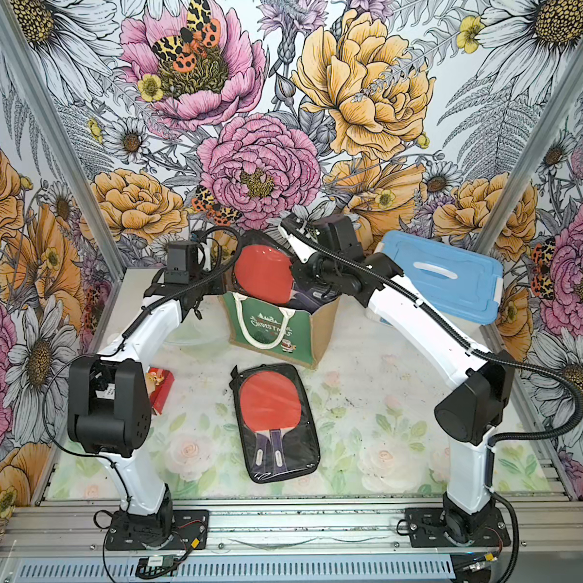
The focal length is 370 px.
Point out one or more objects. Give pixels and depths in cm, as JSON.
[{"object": "green burlap Christmas canvas bag", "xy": [288, 334], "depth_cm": 94.0}, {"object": "blue lid plastic storage box", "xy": [469, 286], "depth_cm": 95.0}, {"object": "red snack packet", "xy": [159, 382], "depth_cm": 92.8}]
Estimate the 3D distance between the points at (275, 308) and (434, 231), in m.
0.648
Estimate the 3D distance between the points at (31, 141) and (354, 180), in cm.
80.2
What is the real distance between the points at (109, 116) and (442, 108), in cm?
81.1
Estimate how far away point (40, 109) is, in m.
0.847
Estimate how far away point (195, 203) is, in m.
1.096
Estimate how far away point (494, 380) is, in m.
0.539
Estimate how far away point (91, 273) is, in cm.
111.4
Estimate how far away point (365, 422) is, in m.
0.913
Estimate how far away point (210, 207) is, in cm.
111.3
